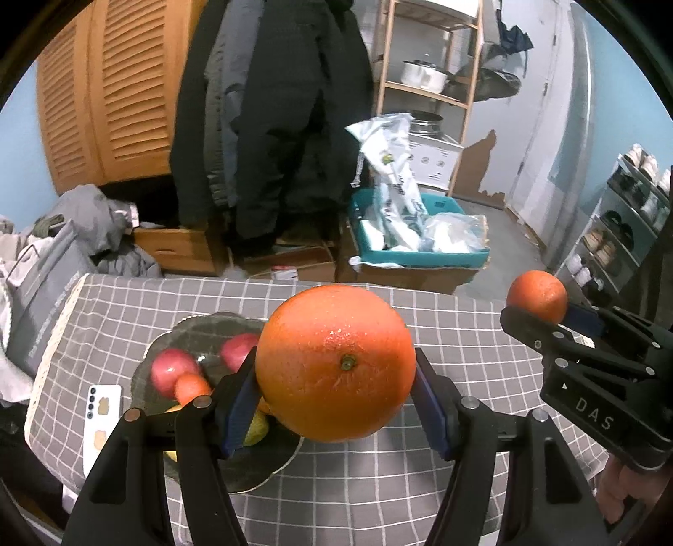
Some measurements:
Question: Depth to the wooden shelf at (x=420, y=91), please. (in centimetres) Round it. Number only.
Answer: 58

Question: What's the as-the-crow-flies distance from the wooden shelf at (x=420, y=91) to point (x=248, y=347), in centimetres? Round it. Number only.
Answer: 79

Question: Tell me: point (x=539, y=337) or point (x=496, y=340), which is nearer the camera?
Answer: point (x=539, y=337)

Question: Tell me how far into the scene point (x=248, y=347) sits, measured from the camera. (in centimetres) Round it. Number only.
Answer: 28

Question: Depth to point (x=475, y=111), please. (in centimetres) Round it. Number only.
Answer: 118

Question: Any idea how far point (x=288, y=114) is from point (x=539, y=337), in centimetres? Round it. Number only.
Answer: 53

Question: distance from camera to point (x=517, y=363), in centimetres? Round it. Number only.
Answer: 37

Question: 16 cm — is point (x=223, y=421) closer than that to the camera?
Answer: Yes.

